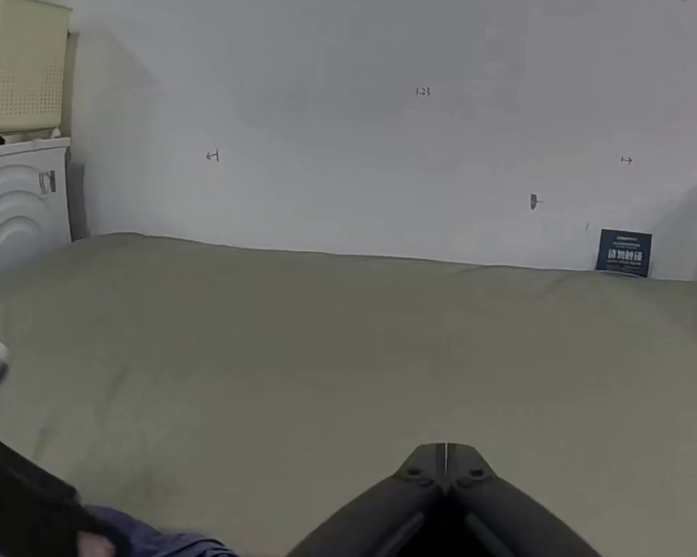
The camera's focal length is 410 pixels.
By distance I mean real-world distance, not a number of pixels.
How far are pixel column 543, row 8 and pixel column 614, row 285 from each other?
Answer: 80.3 cm
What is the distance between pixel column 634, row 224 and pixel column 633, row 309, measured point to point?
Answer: 42.8 cm
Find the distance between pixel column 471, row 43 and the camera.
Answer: 95.6 cm
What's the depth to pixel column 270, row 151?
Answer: 117.7 cm
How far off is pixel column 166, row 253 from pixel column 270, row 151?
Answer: 42.2 cm
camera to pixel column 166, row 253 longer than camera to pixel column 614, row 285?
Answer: yep
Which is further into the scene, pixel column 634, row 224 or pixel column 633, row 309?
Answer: pixel column 634, row 224
